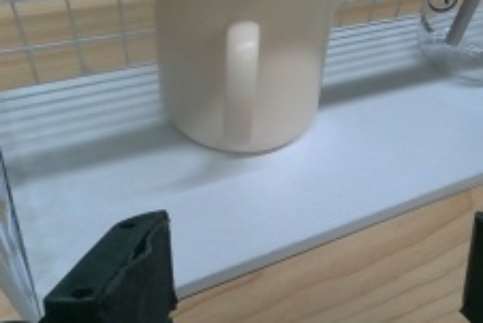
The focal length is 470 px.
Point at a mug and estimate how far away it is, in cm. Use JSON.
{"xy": [244, 50], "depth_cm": 16.5}
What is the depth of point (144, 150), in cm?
23.3
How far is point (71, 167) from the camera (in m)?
0.221
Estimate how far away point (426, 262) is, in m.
0.229
